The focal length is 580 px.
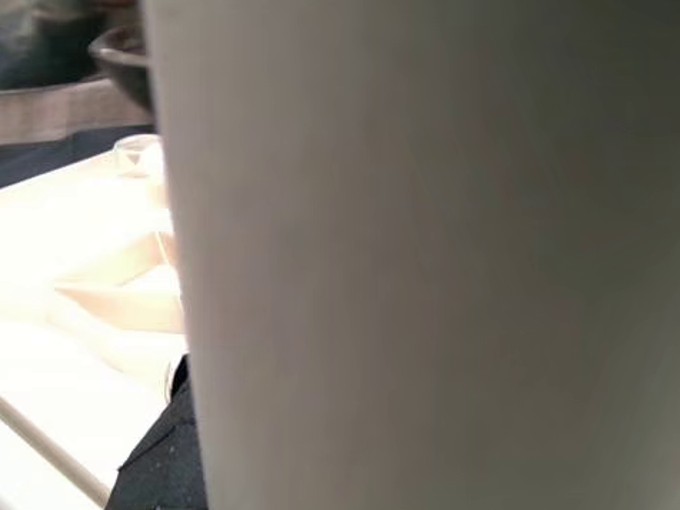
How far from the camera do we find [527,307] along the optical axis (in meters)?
0.047

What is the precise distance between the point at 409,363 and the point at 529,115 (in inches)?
0.86

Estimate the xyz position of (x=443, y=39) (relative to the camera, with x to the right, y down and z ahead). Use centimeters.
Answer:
(0.7, -1.5, 4.2)

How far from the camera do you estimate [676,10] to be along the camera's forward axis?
41mm

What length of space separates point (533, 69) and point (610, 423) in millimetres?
30

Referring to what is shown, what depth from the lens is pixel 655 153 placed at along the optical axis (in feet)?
0.143

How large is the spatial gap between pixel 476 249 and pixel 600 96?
0.014 m

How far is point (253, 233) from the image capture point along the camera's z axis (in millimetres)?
49

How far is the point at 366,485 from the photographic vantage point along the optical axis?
56 mm

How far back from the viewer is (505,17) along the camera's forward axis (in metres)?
0.041

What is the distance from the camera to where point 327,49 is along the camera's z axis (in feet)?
0.139

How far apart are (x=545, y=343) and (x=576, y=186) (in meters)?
0.013

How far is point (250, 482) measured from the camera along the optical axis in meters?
0.060

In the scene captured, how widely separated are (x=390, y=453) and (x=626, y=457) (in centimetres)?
2.1

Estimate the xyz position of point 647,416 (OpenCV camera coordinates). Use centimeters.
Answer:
(2.6, 1.4, 5.1)

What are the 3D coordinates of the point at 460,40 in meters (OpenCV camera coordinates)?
(0.008, -0.015, 0.042)

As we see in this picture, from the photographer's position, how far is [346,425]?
53 millimetres

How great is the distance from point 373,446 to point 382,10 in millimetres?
37
